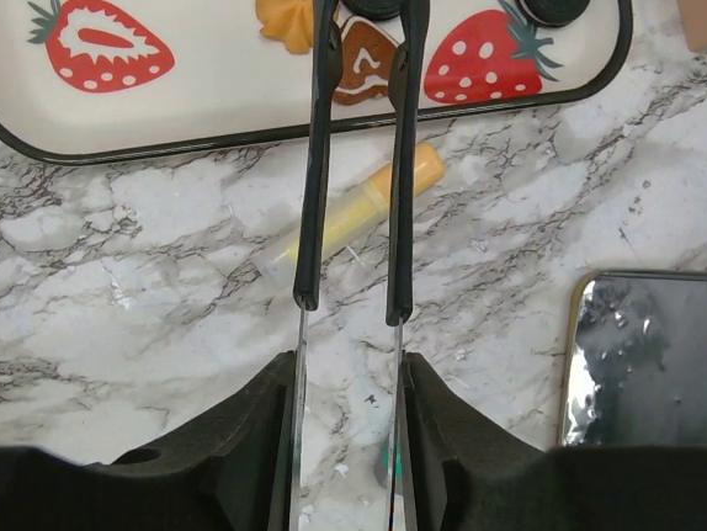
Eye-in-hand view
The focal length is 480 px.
Q1. Is the gripper more to the left than the black round cookie at 553,19 is? Return a boolean.
A1. True

Q2. How far is the brown heart cookie at 370,48 from where the fingertips are (cm)? Answer in a sentence.
A2. The straight-line distance between the gripper tips and the brown heart cookie at 370,48 is 18.9 centimeters.

Q3. If the end effector travels 10 centimeters straight along where it's pointed, does it stop short of the black round cookie at 553,19? Return a boolean.
A3. True

